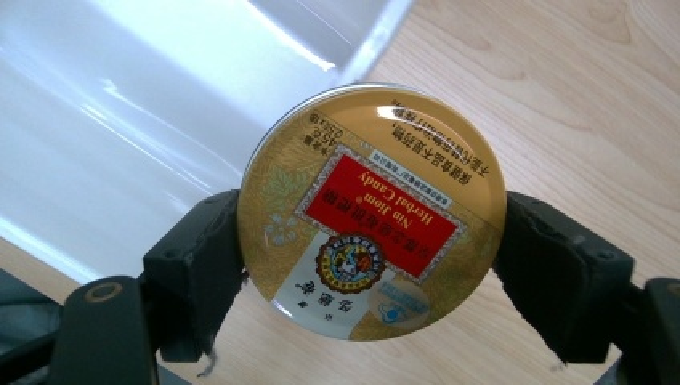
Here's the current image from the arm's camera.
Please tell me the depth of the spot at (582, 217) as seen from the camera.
Close to 269 mm.

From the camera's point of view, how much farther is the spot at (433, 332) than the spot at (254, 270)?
Close to 203 mm.

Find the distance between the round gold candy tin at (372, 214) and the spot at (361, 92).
About 26 mm.

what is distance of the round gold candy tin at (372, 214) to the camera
That's 77 mm.

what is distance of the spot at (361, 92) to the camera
Its depth is about 71 mm.

